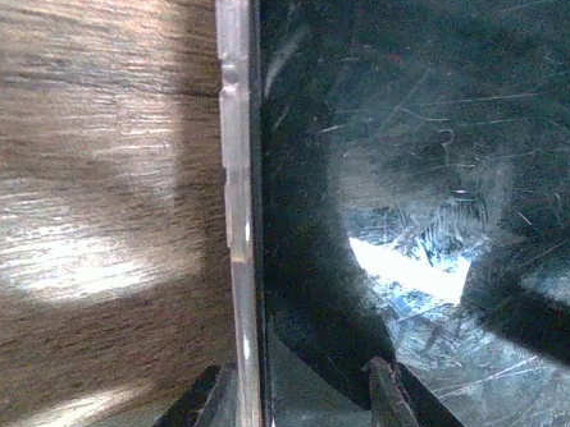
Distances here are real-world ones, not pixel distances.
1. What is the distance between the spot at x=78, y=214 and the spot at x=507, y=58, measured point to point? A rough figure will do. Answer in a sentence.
The 3D distance between the spot at x=78, y=214 and the spot at x=507, y=58 comes to 3 inches.
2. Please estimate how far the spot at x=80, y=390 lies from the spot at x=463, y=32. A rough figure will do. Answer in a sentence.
The distance from the spot at x=80, y=390 to the spot at x=463, y=32 is 3 inches.
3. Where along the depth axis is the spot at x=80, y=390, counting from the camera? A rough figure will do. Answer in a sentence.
The camera depth at the spot at x=80, y=390 is 3 inches.
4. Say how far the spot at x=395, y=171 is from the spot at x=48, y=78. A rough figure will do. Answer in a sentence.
The distance from the spot at x=395, y=171 to the spot at x=48, y=78 is 2 inches.
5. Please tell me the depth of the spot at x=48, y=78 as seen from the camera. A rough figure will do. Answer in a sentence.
The camera depth at the spot at x=48, y=78 is 2 inches.
